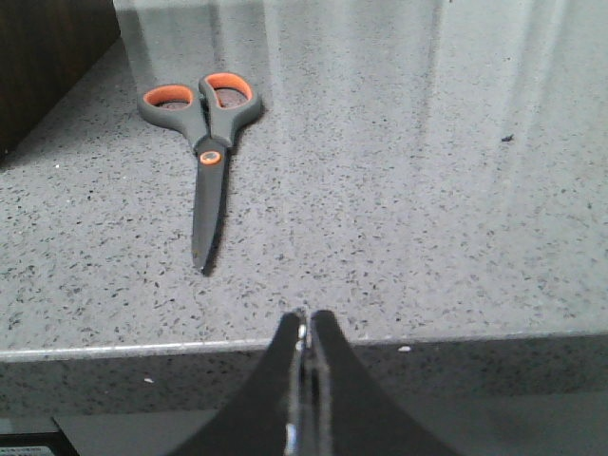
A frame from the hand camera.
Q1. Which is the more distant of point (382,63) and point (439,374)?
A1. point (382,63)

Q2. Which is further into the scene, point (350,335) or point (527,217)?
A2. point (527,217)

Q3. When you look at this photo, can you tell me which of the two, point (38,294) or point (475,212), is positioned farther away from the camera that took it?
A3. point (475,212)

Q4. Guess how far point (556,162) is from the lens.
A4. 250 millimeters

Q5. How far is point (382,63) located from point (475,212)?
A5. 203 millimeters

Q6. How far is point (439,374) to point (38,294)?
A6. 157 millimeters

